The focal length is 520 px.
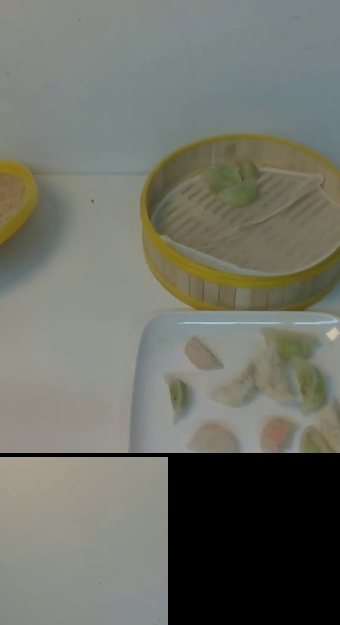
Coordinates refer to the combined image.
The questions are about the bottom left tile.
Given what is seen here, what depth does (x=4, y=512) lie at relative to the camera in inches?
35.55

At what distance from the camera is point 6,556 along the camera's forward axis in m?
0.926

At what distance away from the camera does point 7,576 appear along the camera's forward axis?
93.5cm

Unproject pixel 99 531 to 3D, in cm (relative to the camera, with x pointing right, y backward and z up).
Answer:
(2.3, -78.2, 1.4)

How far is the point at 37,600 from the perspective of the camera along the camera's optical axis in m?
0.902

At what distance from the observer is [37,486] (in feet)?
2.761

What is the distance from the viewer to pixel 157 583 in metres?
0.737

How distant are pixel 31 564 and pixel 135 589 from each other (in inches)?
8.17

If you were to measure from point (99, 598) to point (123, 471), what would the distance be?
0.206 m

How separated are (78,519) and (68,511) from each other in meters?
0.022

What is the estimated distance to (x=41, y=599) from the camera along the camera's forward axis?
89.5 cm

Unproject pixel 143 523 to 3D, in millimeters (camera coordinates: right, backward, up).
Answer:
(83, -728, 25)

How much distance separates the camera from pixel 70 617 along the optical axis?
0.863 metres

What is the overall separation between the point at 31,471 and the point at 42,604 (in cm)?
22.6

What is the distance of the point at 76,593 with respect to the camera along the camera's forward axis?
0.842m

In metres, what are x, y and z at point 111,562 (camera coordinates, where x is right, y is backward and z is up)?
(0.041, -0.782, -0.032)
